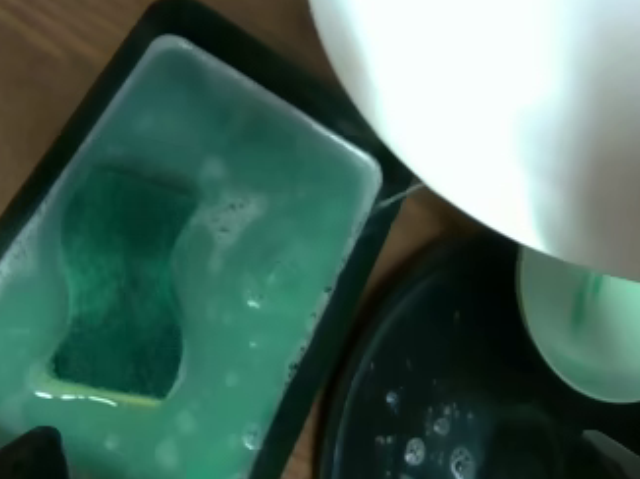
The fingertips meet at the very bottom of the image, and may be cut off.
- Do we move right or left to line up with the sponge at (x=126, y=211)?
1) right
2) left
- 2
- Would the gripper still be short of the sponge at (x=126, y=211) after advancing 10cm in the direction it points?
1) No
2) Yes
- 2
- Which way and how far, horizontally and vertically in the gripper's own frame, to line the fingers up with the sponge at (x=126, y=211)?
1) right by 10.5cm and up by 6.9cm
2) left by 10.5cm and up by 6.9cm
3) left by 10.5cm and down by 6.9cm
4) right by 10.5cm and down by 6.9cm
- 3
